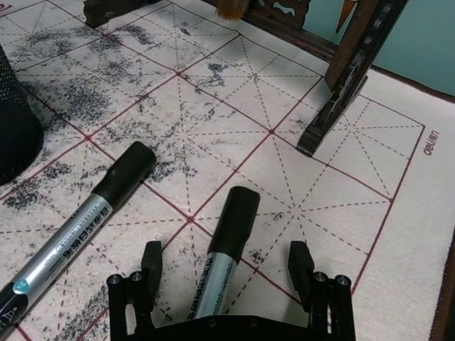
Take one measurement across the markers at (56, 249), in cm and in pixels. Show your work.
Actual span ≈ 1.7 cm
Edges: (46, 241), (69, 261)
Span in pixels = √((69 - 46)² + (261 - 241)²) = 30 px
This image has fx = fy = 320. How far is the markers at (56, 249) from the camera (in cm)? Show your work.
Depth = focal length × actual span / span in pixels = 320 × 1.7 / 30 = 18.1 cm
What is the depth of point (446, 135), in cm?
27.0
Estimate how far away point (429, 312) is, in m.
0.177
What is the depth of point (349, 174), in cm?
23.5
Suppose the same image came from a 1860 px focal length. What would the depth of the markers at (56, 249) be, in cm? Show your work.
Depth = focal length × actual span / span in pixels = 1860 × 1.7 / 30 = 105.4 cm
